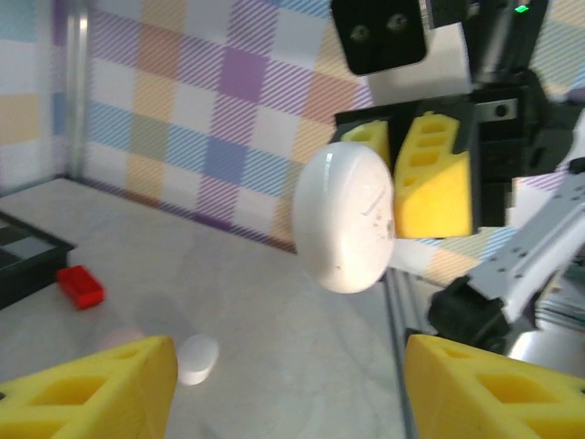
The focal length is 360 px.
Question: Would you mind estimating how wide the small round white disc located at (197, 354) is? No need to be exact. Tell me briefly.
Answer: Close to 42 mm.

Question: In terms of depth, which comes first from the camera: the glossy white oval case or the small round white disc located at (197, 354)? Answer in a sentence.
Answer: It looks like the glossy white oval case is nearer.

